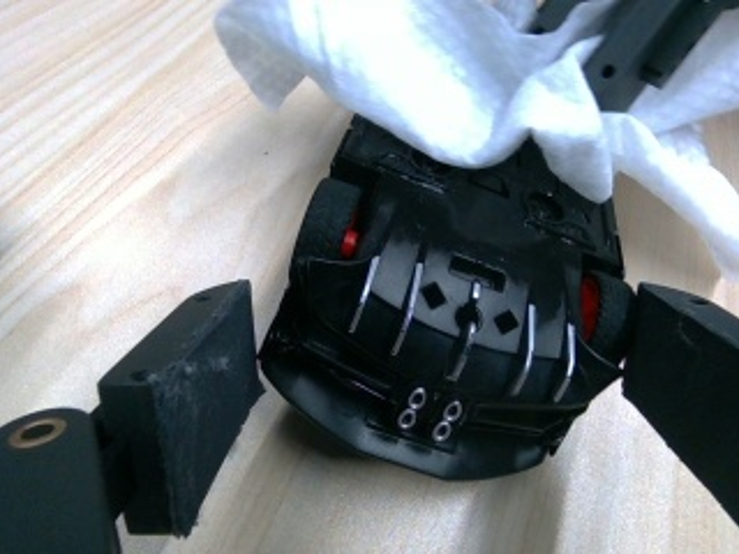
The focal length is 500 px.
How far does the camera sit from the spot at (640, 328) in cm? 8.3
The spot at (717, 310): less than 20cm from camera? yes
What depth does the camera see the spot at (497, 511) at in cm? 10.8
